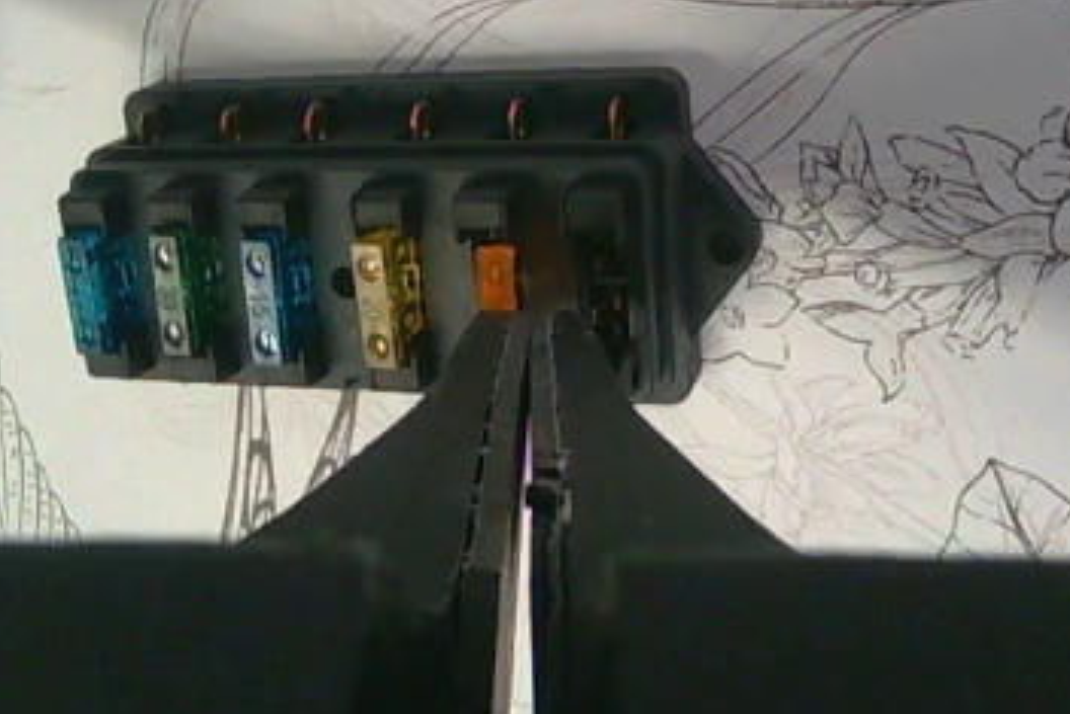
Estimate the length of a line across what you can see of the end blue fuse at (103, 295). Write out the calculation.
Actual size ≈ 2.0 cm
Edges: (92, 229), (113, 355)
Apparent size = √((113 - 92)² + (355 - 229)²) = 128 px
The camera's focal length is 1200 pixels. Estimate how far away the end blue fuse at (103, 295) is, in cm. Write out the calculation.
Depth = focal length · actual size / apparent size = 1200 · 2.0 / 128 = 18.8 cm
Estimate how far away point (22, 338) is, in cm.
22.9
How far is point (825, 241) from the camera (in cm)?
18.4
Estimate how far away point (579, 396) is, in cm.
11.0
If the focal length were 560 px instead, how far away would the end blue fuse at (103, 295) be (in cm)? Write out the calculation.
Depth = focal length · actual size / apparent size = 560 · 2.0 / 128 = 8.8 cm
